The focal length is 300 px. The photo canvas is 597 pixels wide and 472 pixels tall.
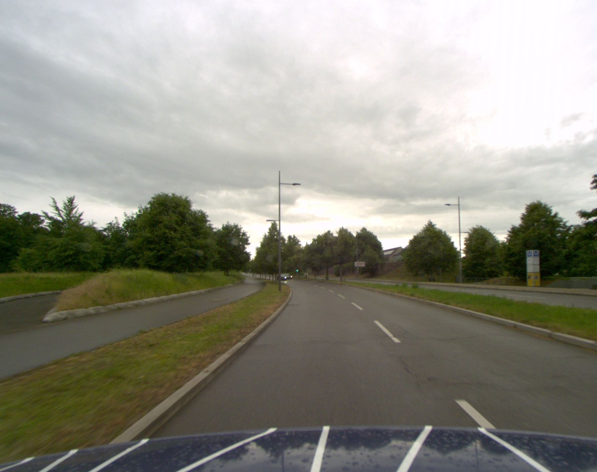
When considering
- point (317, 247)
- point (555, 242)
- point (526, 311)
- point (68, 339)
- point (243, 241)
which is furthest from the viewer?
point (317, 247)

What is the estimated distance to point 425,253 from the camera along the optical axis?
42.7 metres

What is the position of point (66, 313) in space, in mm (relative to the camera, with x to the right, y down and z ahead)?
(-7442, 2575, 10315)

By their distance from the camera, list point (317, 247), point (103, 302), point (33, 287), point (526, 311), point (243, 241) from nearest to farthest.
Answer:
point (526, 311), point (103, 302), point (33, 287), point (243, 241), point (317, 247)

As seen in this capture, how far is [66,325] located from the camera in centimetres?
939

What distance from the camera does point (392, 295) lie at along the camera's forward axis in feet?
61.1

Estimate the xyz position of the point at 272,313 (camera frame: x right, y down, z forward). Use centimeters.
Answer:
(-99, 314, 1203)

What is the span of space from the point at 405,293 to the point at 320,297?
5.55 meters

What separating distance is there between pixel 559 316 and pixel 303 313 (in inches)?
350

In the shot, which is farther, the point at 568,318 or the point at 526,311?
the point at 526,311

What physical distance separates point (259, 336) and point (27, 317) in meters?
9.75

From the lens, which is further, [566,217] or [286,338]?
[566,217]

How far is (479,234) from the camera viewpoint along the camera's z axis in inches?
1756

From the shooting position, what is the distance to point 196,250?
80.7ft

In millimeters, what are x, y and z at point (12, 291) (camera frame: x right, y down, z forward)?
(-16925, 3494, 19536)

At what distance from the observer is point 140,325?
946 centimetres

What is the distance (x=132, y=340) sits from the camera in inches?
288

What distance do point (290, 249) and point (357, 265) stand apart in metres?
39.3

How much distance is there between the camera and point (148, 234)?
2528 cm

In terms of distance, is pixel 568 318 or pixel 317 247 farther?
pixel 317 247

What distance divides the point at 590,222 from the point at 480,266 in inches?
844

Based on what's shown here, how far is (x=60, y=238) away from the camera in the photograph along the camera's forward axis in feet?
110

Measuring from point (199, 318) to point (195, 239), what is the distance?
1554cm
